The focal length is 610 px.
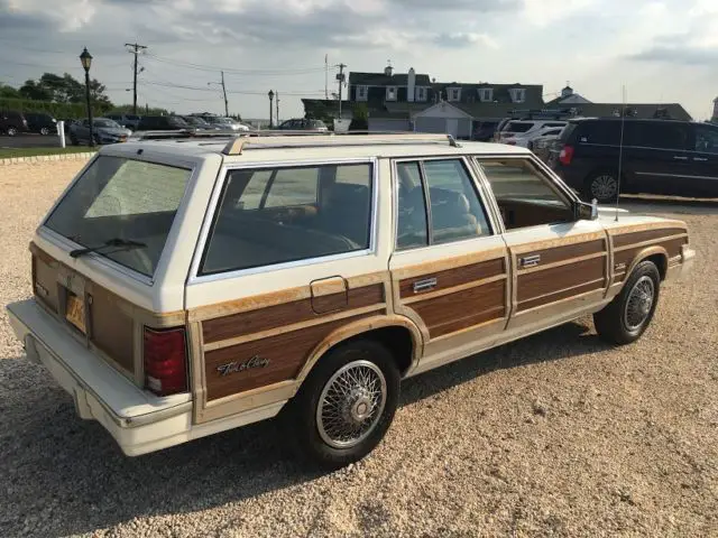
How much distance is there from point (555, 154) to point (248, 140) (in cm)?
1188

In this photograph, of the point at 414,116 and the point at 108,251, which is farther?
the point at 414,116

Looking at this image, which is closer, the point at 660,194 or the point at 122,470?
the point at 122,470

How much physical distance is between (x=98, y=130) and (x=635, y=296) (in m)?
30.4

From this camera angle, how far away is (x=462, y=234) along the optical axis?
3680 millimetres

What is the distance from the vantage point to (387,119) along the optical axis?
56.7 meters

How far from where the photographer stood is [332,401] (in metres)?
3.12

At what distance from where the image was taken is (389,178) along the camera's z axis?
3.35 meters

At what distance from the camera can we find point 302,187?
3.66 metres

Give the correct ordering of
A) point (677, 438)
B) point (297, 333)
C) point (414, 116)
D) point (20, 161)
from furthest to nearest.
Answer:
1. point (414, 116)
2. point (20, 161)
3. point (677, 438)
4. point (297, 333)

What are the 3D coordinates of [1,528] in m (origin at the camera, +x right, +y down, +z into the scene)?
(-1.59, 1.16, 2.72)

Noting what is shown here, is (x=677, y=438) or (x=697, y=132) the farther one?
(x=697, y=132)

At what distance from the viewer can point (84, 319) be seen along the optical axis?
3.00 m

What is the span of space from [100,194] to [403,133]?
71.7 inches

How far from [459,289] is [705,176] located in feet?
36.7

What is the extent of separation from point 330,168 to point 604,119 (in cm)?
1115

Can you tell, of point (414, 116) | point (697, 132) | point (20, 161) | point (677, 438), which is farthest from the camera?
point (414, 116)

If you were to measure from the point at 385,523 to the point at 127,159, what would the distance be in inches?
90.6

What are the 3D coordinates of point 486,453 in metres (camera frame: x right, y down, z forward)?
(0.71, 1.03, 3.42)

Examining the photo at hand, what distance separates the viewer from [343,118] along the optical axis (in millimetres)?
55094

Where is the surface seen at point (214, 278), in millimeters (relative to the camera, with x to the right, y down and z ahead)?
(-619, 41, 2623)

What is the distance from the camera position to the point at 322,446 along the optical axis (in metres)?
3.14

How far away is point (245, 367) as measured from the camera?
271cm
